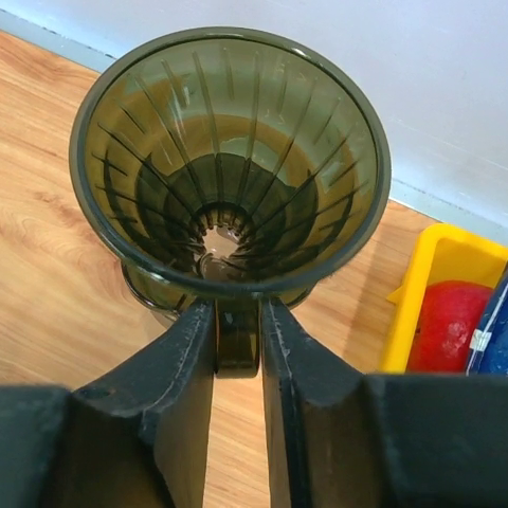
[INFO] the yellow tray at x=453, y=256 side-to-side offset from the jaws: 15.8 centimeters right
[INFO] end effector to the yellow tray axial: 12.2 centimeters
